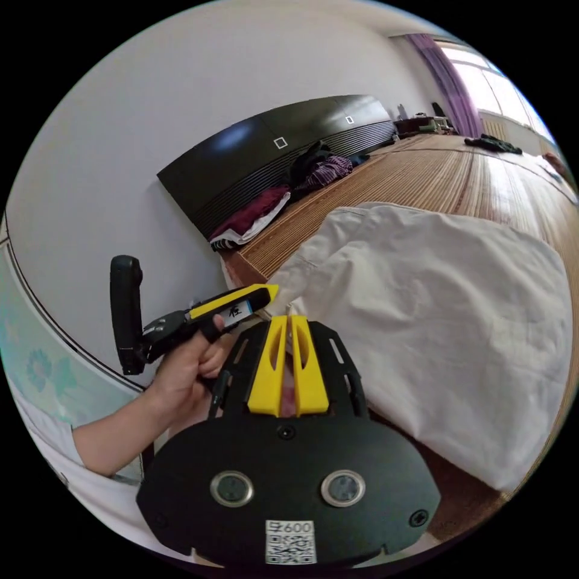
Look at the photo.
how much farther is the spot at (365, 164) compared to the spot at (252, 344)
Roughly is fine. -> 570 mm
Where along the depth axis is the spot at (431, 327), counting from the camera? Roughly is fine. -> 127 mm
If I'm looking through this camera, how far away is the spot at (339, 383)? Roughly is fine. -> 66 mm
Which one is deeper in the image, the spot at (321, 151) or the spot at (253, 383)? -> The spot at (321, 151)
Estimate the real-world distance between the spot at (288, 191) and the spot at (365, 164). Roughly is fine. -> 443 mm
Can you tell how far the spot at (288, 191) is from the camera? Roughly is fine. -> 669 mm
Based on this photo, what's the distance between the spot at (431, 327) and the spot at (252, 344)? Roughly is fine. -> 161 mm
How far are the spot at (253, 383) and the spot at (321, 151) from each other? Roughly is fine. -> 1092 mm
